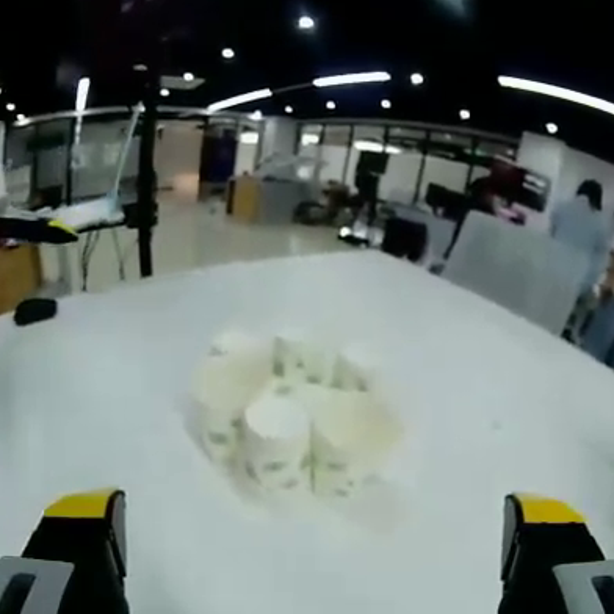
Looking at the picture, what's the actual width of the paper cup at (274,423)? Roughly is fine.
~53 millimetres
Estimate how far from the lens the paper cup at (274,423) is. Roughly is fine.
~251 millimetres
